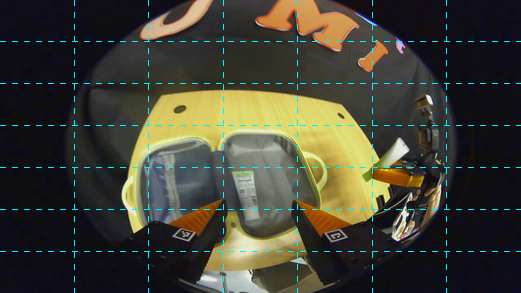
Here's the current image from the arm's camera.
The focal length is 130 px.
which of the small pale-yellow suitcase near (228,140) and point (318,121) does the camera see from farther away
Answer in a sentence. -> Ranking the small pale-yellow suitcase near (228,140) and point (318,121) by depth, the farther comes out as point (318,121).
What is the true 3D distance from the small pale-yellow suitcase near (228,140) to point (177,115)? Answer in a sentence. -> Going straight from the small pale-yellow suitcase near (228,140) to point (177,115) covers 28.1 cm.
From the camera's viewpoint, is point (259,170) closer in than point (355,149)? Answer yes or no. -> yes
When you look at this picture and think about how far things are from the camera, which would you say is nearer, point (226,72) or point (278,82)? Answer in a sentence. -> Of point (226,72) and point (278,82), the one in front from the camera's view is point (226,72).
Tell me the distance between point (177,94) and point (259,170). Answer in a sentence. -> distance from point (177,94) to point (259,170) is roughly 57.2 cm
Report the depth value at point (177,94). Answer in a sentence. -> The scene depth at point (177,94) is 50.1 cm.
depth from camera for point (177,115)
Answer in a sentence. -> The scene depth at point (177,115) is 43.7 cm.
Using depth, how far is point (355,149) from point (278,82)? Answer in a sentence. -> In the real scene, point (355,149) and point (278,82) are separated by 54.7 cm, point to point.
